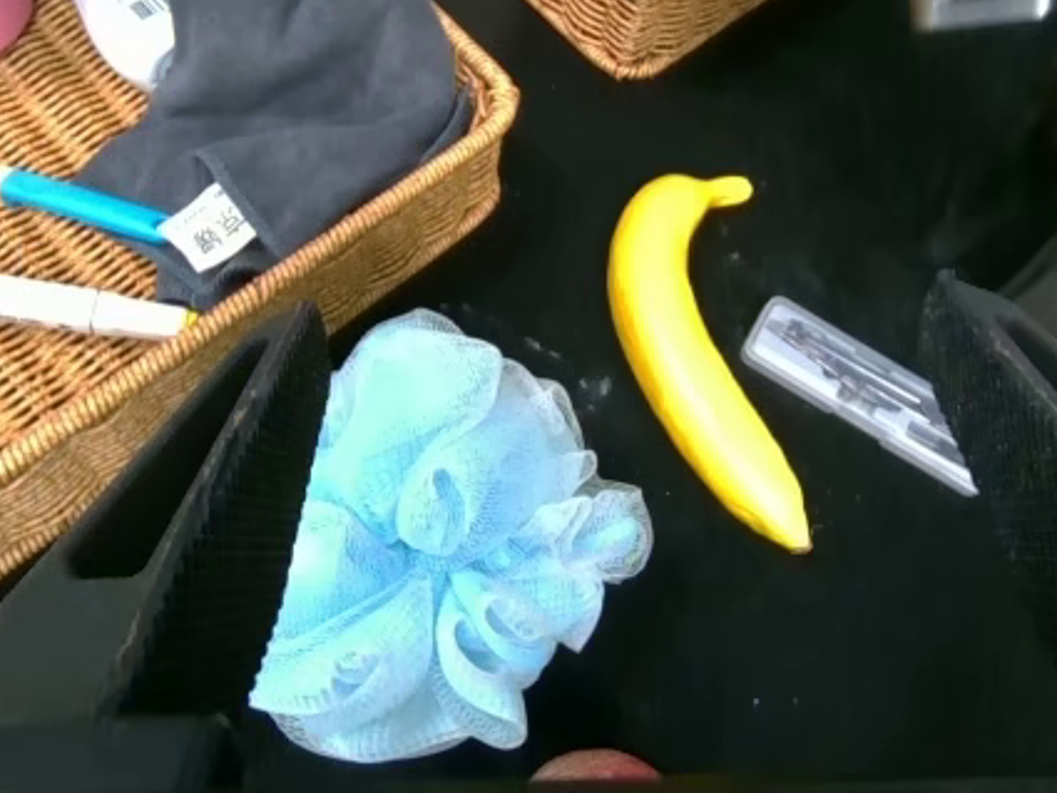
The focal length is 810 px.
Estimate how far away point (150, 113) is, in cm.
36.1
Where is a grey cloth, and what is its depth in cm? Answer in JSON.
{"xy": [307, 105], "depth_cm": 33.7}
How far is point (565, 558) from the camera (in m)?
0.244
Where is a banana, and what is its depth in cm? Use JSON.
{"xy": [715, 428], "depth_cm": 33.1}
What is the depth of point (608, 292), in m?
0.382
